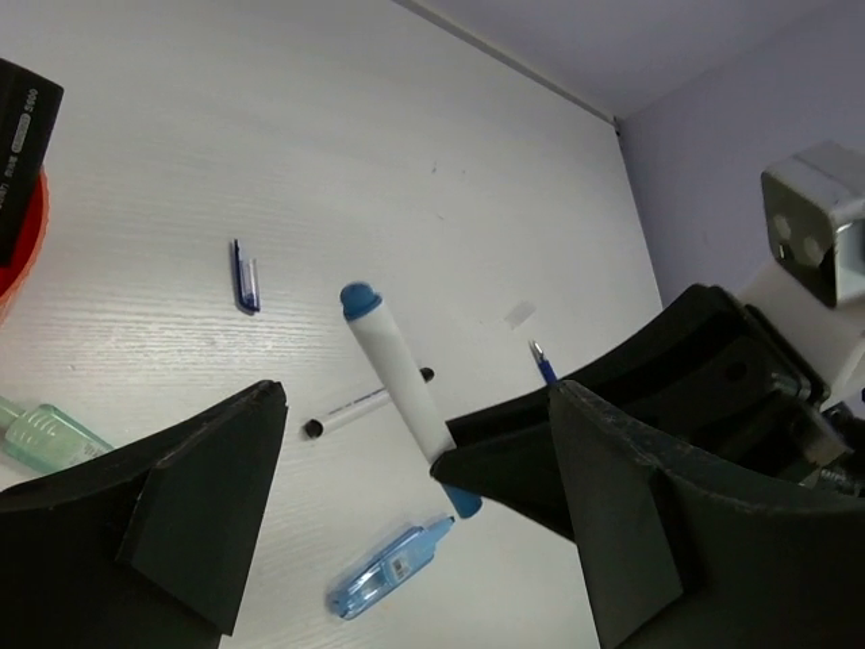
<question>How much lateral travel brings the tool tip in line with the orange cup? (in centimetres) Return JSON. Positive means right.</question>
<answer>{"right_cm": -15.2}</answer>
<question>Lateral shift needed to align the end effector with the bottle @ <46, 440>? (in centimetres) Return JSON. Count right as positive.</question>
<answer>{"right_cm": -17.8}</answer>
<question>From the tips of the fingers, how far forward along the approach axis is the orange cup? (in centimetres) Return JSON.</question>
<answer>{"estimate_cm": 5.9}</answer>
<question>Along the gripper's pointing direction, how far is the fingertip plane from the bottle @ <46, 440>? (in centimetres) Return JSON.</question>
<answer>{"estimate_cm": 3.5}</answer>
